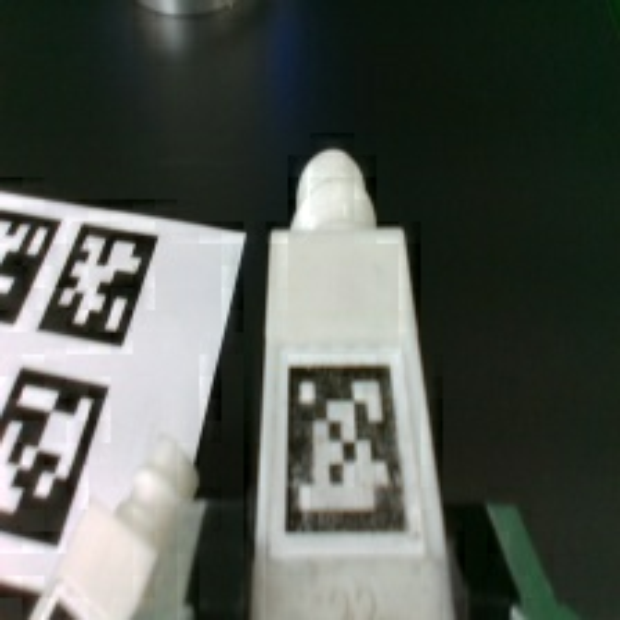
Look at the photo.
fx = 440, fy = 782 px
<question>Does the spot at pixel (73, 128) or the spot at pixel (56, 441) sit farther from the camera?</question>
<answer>Looks like the spot at pixel (73, 128).</answer>
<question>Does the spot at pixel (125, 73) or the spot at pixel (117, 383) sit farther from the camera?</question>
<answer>Looks like the spot at pixel (125, 73).</answer>
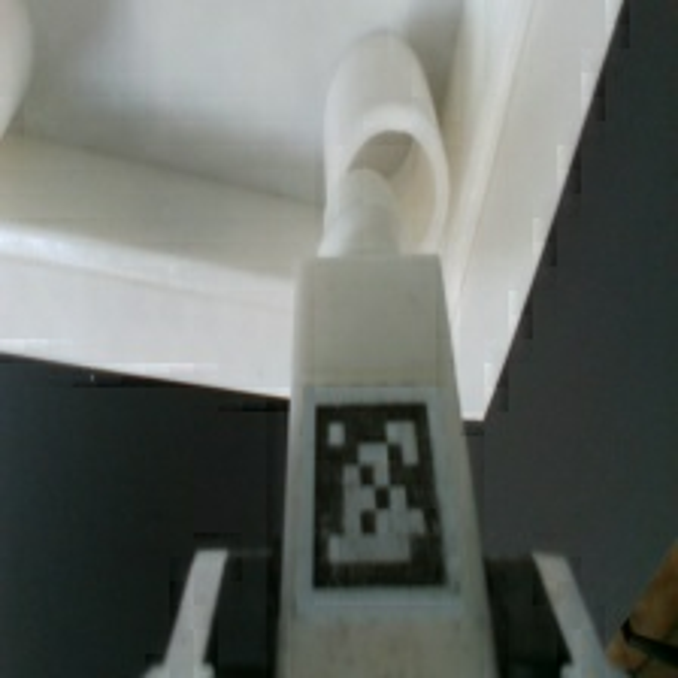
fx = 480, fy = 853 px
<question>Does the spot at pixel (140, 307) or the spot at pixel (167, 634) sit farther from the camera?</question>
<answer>Looks like the spot at pixel (167, 634).</answer>
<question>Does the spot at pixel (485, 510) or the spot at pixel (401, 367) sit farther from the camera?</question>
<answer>Looks like the spot at pixel (485, 510).</answer>
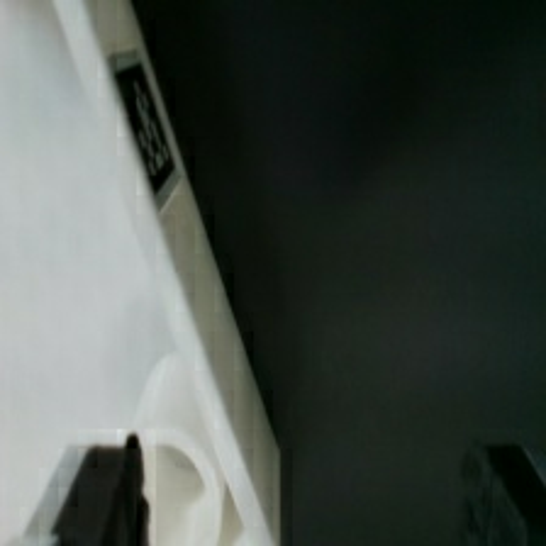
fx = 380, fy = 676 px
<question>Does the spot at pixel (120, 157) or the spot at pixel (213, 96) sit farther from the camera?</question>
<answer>Looks like the spot at pixel (213, 96).</answer>
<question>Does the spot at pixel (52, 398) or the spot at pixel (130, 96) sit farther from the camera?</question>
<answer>Looks like the spot at pixel (52, 398).</answer>
